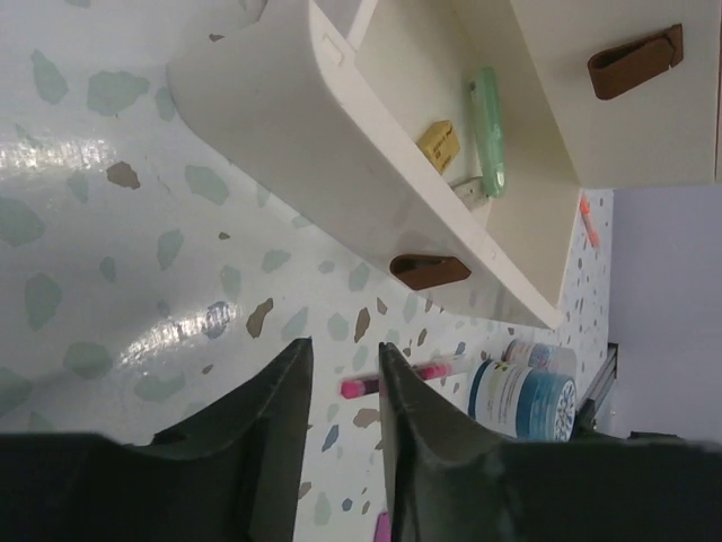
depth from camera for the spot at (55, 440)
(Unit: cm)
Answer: 3.3
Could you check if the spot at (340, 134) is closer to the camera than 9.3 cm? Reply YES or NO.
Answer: NO
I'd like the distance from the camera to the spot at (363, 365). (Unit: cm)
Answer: 26.1
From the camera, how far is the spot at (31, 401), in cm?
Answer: 13.5
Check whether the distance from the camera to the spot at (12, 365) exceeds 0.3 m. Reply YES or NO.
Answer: NO
